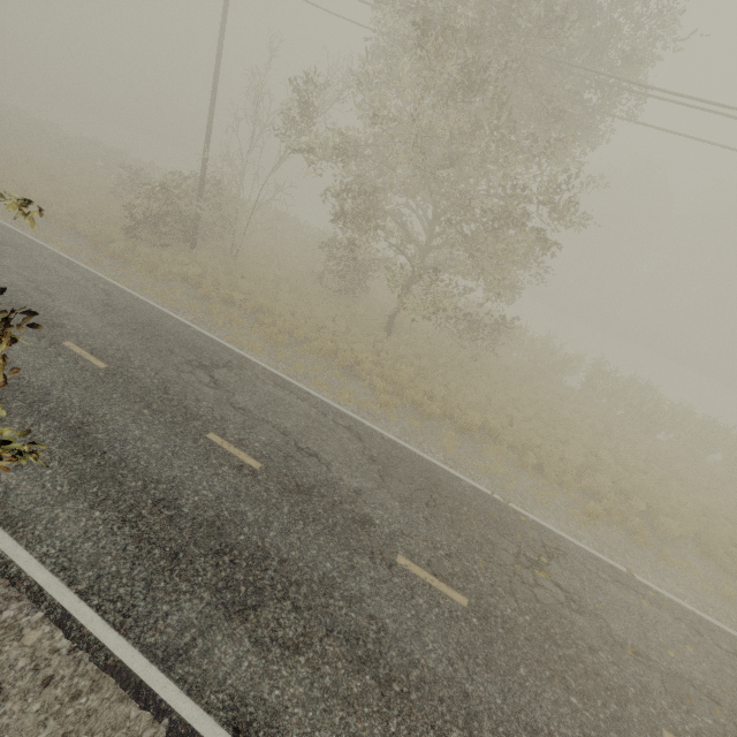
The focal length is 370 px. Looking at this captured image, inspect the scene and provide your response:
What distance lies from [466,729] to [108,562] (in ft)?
19.4

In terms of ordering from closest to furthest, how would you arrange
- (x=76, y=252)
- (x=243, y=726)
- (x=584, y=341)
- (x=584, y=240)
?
1. (x=243, y=726)
2. (x=76, y=252)
3. (x=584, y=341)
4. (x=584, y=240)

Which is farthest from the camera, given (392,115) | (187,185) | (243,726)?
(187,185)

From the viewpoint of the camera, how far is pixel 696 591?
31.3ft

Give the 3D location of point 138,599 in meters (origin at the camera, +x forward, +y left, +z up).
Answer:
(5.48, 3.41, -3.43)

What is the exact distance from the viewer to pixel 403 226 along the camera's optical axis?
15.3m

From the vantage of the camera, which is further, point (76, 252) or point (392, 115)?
point (76, 252)

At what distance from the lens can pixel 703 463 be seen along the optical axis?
16188mm

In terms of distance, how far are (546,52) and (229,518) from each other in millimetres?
14685

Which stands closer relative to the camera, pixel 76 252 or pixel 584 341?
pixel 76 252

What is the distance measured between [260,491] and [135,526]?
7.29 feet

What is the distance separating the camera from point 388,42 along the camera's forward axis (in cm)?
1343

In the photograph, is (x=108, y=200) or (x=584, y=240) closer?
(x=108, y=200)

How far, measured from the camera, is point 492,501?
979 cm

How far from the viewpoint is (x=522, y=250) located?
1098cm

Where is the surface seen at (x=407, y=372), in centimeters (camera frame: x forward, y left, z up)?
(1472, -154, -16)

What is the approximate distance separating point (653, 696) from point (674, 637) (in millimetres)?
1915

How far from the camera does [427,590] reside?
6.93 m

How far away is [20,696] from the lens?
4.44 meters

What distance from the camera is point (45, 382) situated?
329 inches

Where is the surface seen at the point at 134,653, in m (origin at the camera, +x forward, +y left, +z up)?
(4.96, 3.16, -3.84)
